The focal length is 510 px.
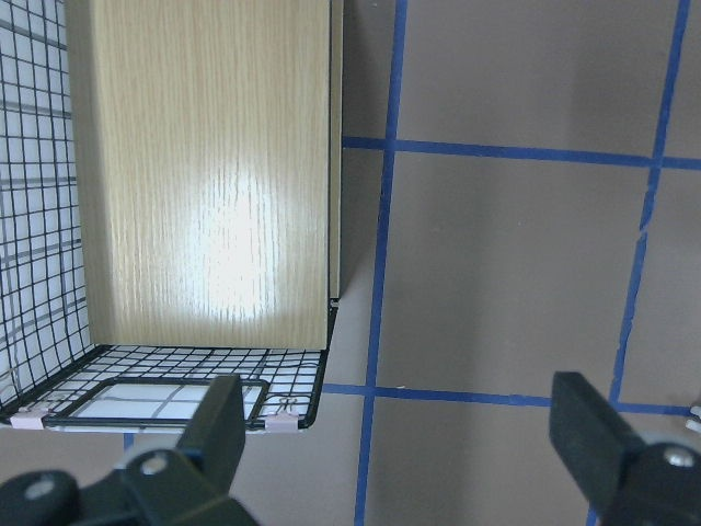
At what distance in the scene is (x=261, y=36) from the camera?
0.402 m

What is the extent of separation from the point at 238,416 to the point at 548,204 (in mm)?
408

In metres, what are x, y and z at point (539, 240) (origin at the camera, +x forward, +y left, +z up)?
(0.475, -0.174, 0.023)

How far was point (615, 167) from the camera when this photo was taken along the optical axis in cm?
46.6

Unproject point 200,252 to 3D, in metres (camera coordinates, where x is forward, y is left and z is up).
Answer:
(0.417, 0.125, 0.010)

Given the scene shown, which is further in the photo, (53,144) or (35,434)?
(35,434)

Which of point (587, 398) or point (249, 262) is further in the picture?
point (249, 262)

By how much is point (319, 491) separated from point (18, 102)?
428 millimetres

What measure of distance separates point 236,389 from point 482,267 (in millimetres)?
376

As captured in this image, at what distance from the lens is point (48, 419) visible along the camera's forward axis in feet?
1.100

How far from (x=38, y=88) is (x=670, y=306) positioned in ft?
1.903

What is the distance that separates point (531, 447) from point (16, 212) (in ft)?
1.623

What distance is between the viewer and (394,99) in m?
0.459

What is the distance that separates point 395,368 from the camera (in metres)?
0.490

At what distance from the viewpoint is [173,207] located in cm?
41.0

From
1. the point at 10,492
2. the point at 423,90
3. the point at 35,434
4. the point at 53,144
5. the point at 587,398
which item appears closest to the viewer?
the point at 10,492

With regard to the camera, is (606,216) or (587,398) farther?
(606,216)

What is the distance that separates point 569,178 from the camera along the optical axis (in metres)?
0.468

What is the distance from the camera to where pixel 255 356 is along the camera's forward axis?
442 mm

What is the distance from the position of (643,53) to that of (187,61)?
0.395 m

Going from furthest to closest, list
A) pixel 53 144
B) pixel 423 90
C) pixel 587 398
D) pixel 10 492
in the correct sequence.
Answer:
pixel 423 90
pixel 53 144
pixel 587 398
pixel 10 492

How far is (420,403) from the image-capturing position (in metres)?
0.494

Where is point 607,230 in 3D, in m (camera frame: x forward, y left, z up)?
(0.473, -0.236, 0.032)
